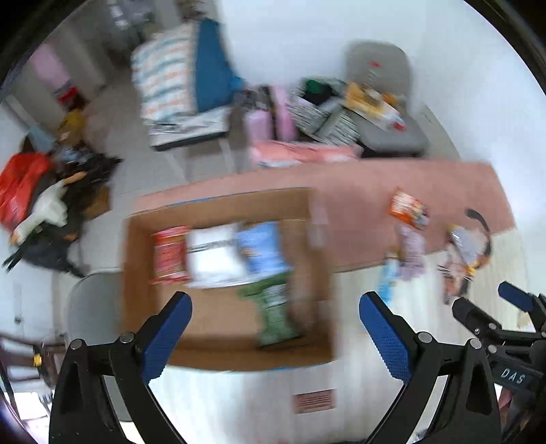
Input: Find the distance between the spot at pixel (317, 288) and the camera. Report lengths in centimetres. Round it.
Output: 33 centimetres.
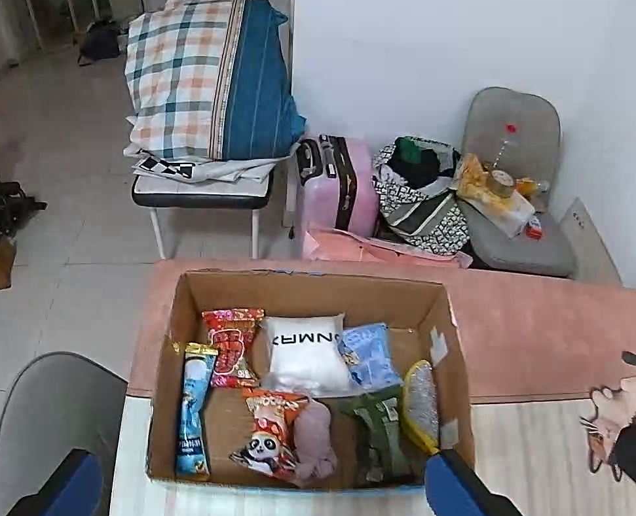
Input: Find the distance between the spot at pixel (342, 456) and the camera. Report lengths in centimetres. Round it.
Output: 42 centimetres.
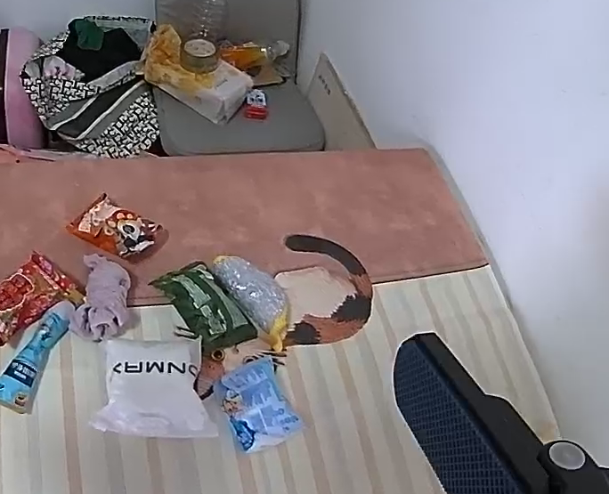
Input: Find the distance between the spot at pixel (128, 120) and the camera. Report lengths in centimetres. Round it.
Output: 118 centimetres.
